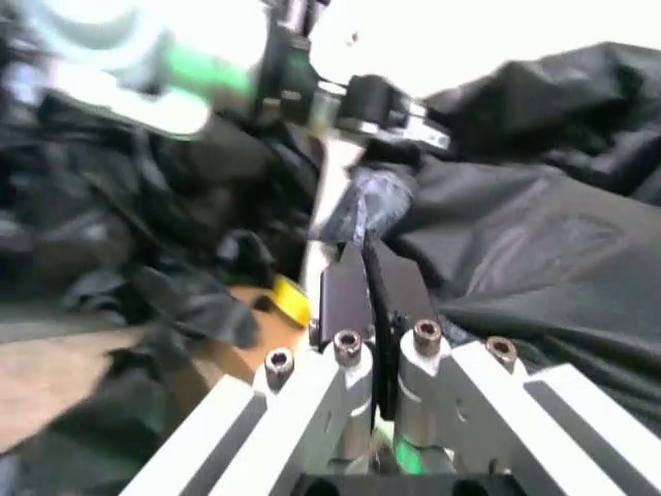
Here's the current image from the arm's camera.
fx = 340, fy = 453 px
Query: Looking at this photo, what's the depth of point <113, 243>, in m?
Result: Looks like 0.606 m.
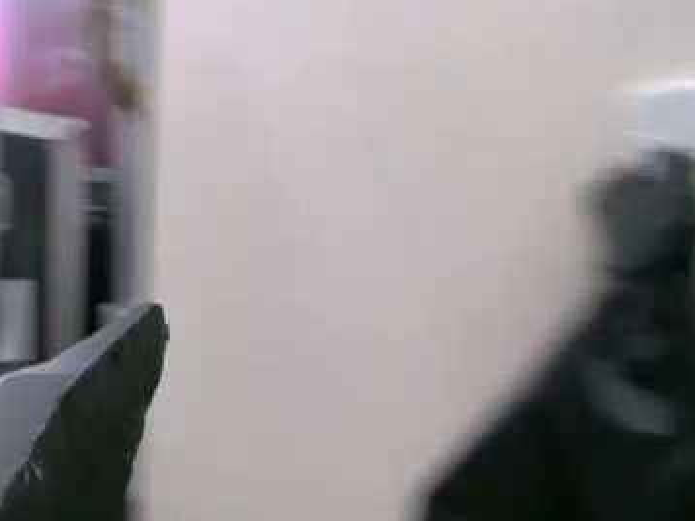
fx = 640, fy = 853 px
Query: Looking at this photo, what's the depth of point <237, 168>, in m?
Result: Looks like 0.648 m.
